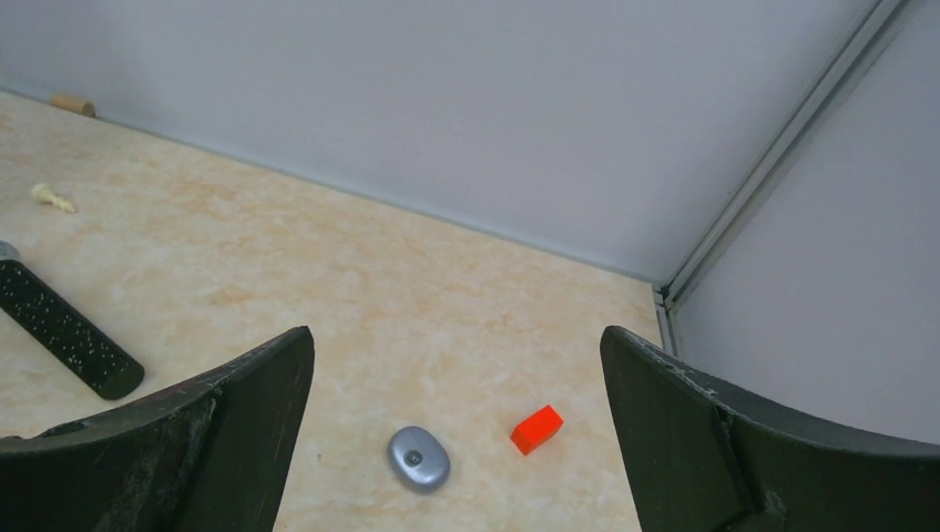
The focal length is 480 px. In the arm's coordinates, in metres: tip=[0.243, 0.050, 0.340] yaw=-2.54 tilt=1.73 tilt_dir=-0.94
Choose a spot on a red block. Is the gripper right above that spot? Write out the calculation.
Red block: at (537, 429)
Where the gripper would land: below the image
Error right in the image ≈ 0.150 m
Error up in the image ≈ 0.165 m
Image right, in the arm's axes = (cos(yaw), sin(yaw)) = (cos(-2.54), sin(-2.54)) = (-0.824, -0.566)
Image up, in the arm's axes = (-sin(yaw), cos(yaw)) = (0.566, -0.824)
Move = error right · image right + error up · image up = 0.150 · (-0.824, -0.566) + 0.165 · (0.566, -0.824) = (-0.030, -0.221) m
Target = tip + move = (0.243, 0.050) + (-0.030, -0.221) = (0.213, -0.171) m
Length of the move = √((-0.030)² + (-0.221)²) = 0.223 m
Lined up (within 0.02 m)? 0.223 ≥ 0.02, so no
